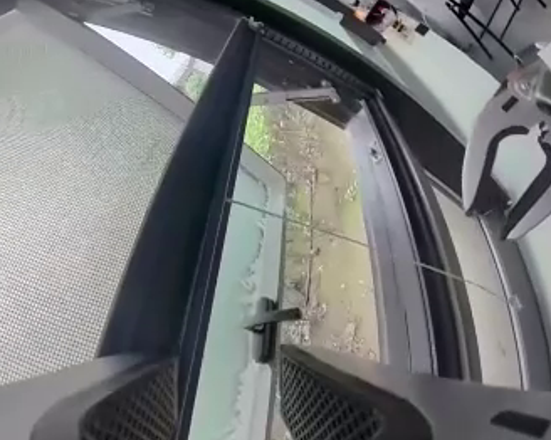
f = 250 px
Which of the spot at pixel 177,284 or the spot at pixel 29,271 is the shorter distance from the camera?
The spot at pixel 177,284 is closer to the camera.

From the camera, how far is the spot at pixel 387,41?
The camera is 66.5 inches from the spot at pixel 387,41.

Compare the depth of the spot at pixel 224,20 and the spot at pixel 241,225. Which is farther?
The spot at pixel 241,225.

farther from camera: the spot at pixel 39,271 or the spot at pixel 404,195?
The spot at pixel 404,195 is further away.

